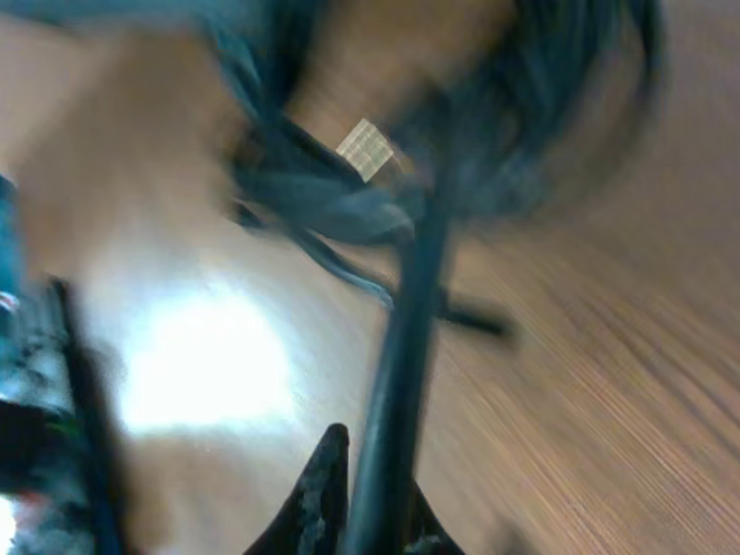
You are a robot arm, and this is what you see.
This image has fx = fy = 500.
the spot at (739,355) z distance from camera	23.5 cm
the spot at (401,512) z distance from camera	6.3 cm
the spot at (65,511) z distance from camera	34.2 cm
the spot at (63,306) z distance from camera	48.9 cm
the spot at (232,327) z distance from camera	38.9 cm
the spot at (45,458) z distance from camera	36.0 cm
the spot at (202,486) camera depth	33.7 cm
